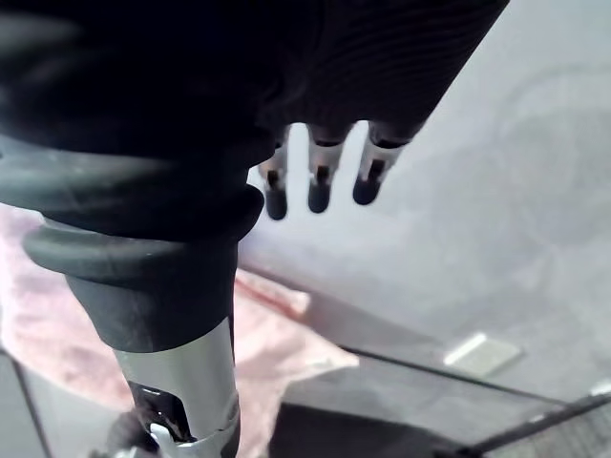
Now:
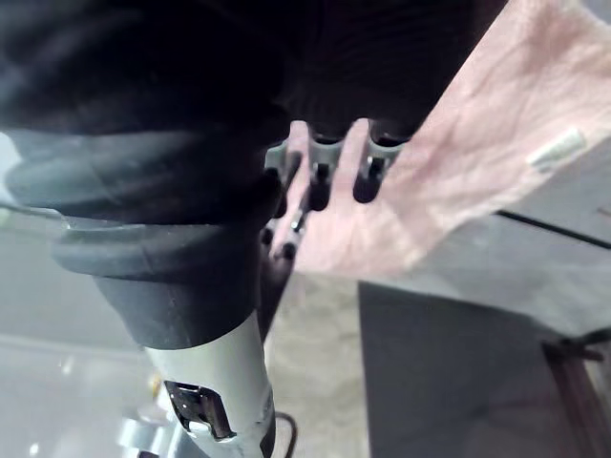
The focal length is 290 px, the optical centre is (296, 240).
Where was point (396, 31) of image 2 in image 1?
on the gripper
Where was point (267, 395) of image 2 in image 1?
on the gripper
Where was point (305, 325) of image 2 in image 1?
hidden
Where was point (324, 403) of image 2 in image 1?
out of view
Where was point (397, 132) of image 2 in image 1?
on the gripper
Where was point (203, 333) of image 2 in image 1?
on the gripper
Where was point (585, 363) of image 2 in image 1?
out of view
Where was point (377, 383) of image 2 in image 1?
out of view
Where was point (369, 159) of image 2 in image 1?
on the gripper
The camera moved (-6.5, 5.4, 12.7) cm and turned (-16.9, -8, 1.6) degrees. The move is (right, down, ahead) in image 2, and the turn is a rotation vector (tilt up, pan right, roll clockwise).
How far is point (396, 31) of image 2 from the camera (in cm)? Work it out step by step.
Match in image 1: it moves with the camera, so can't triangulate
Depth: about 6.1 cm
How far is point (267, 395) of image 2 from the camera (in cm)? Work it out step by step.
Match in image 1: it moves with the camera, so can't triangulate
Depth: about 12.1 cm
